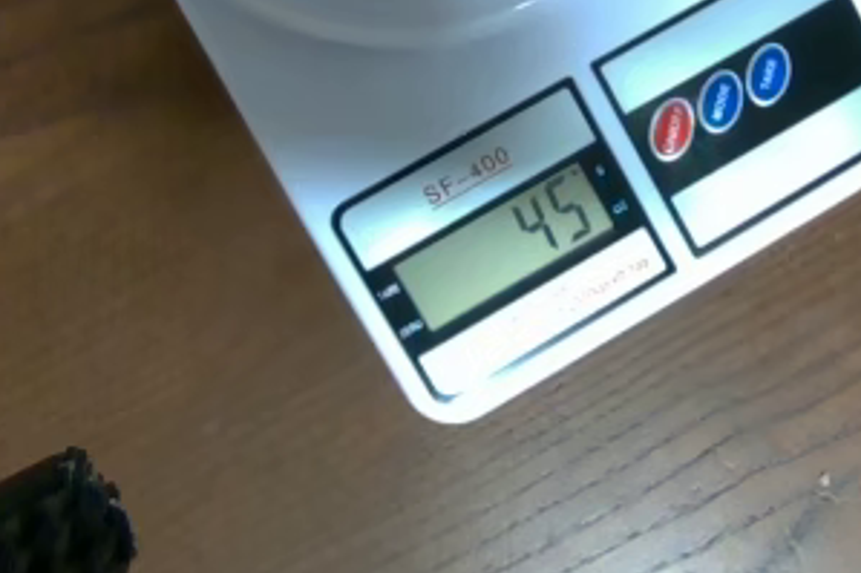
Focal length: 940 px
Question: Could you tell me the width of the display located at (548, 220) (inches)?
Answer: 0.7

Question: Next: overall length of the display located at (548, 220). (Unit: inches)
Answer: 2.0

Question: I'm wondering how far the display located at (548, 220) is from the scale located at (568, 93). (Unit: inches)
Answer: 1.2

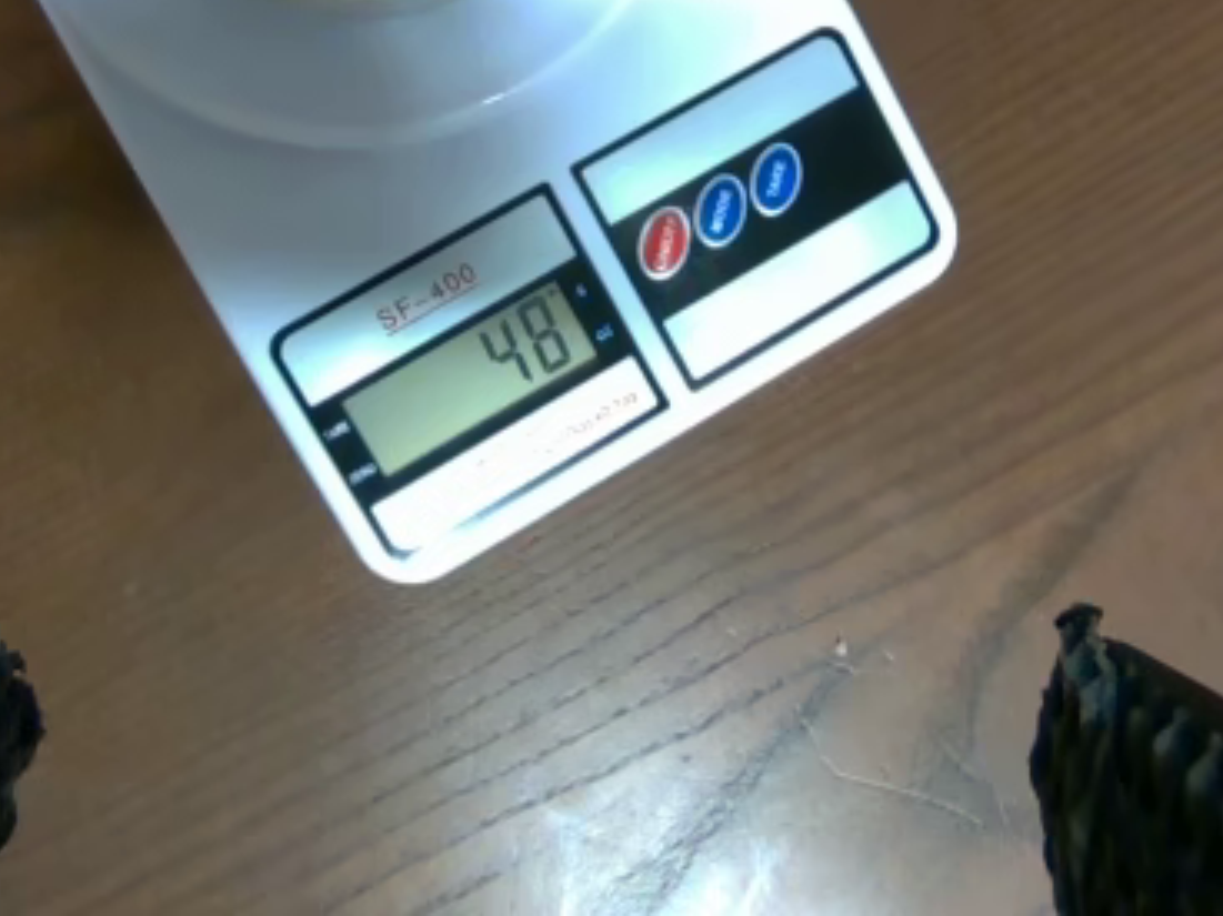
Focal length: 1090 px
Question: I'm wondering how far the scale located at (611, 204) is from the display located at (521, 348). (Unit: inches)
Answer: 1.4

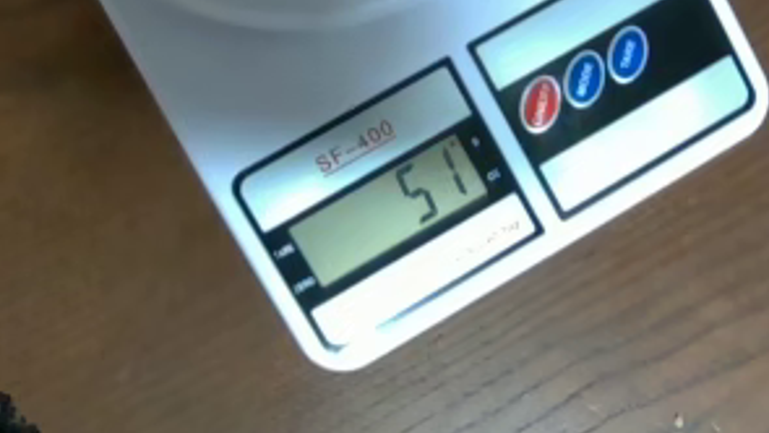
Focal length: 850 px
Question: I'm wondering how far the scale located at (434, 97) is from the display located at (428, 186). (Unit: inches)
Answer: 0.9

